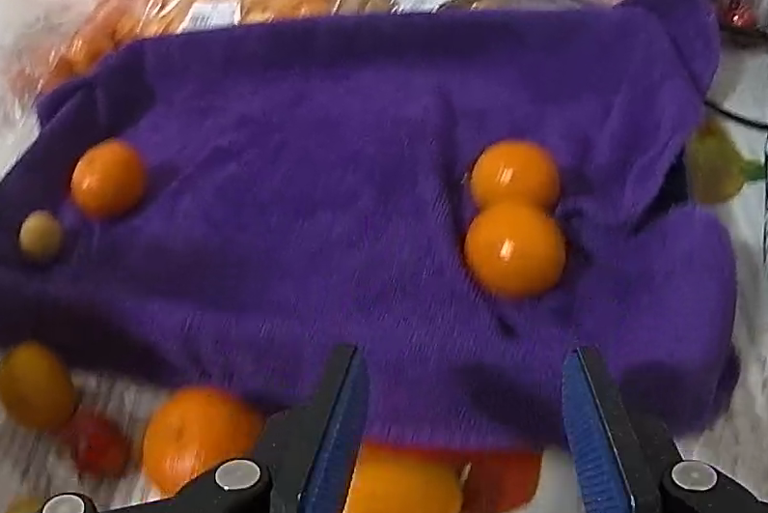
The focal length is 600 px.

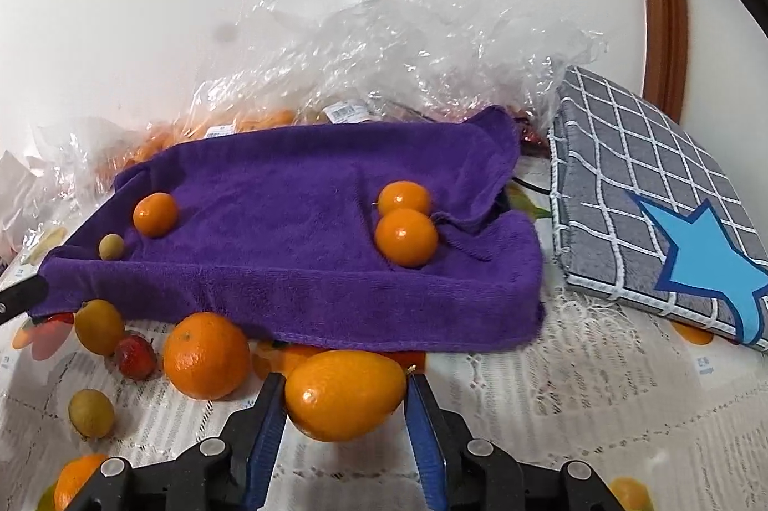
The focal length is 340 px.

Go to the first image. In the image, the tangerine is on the right.
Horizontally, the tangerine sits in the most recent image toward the left.
